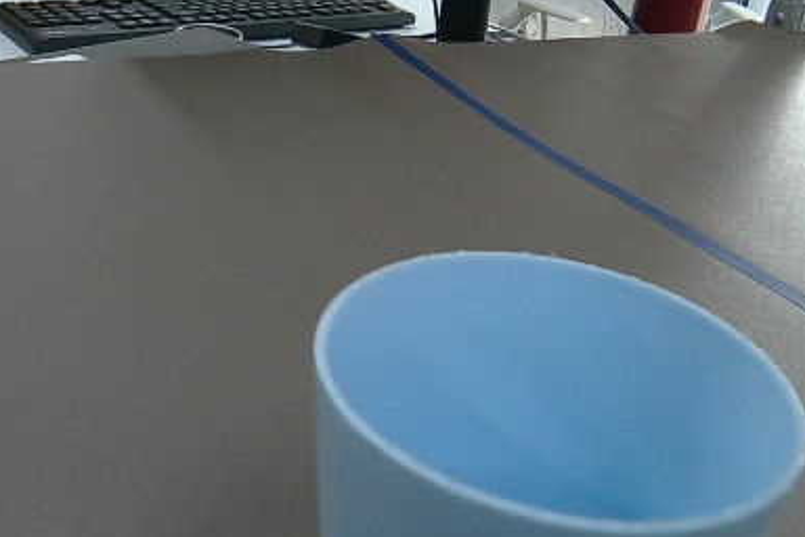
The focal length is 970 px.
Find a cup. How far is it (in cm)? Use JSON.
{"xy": [562, 456], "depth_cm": 19.8}
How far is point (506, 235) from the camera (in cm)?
40.4
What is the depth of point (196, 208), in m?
0.399
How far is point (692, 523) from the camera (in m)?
0.126
